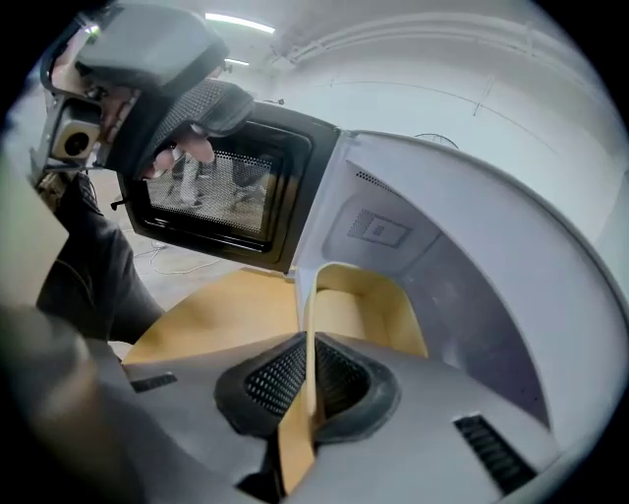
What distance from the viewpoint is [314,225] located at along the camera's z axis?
193 millimetres

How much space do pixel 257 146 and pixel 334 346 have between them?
199 millimetres

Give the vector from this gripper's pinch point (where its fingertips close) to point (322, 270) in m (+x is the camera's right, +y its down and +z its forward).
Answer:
(0.016, -0.039, 0.045)

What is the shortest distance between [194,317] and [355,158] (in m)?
0.275

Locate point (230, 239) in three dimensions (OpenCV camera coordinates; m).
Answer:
(-0.137, -0.028, 0.222)

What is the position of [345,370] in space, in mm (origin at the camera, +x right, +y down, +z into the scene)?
(17, 62, 68)

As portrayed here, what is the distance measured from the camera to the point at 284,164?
150 mm

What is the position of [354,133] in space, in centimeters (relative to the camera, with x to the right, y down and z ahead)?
(3.9, -12.1, 11.8)

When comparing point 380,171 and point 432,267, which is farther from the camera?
point 432,267

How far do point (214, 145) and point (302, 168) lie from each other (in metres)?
0.110

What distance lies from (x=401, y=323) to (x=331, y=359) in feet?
0.338

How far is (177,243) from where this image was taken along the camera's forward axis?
213 mm

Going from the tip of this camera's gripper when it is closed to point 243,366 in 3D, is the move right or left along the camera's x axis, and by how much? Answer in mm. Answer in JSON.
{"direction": "left", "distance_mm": 26}

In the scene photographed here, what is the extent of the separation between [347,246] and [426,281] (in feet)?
0.600

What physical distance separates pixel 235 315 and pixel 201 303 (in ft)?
0.179

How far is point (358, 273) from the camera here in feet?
0.501

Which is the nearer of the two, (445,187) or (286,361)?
(445,187)

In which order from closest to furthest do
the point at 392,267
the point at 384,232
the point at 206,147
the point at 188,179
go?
the point at 206,147 → the point at 188,179 → the point at 384,232 → the point at 392,267

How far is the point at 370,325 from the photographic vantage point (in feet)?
0.505

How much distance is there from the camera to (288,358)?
7.9 cm

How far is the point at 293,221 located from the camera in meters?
0.197

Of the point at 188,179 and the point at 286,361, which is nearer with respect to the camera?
the point at 286,361

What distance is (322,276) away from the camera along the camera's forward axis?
0.156 meters

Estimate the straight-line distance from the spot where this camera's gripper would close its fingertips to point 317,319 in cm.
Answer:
4.3

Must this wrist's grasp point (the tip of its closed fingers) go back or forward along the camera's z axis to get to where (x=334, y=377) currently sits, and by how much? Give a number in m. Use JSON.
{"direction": "back", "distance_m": 0.031}

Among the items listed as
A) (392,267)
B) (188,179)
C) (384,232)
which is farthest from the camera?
(392,267)

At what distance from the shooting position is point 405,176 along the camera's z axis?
7.0cm
